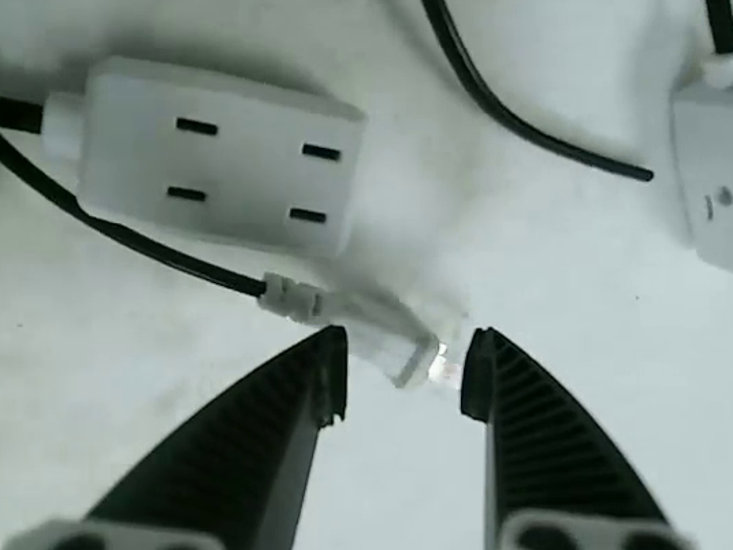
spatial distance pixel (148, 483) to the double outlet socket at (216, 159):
61 millimeters
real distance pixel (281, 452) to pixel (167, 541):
24 millimeters
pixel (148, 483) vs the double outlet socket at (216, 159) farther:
The double outlet socket at (216, 159)
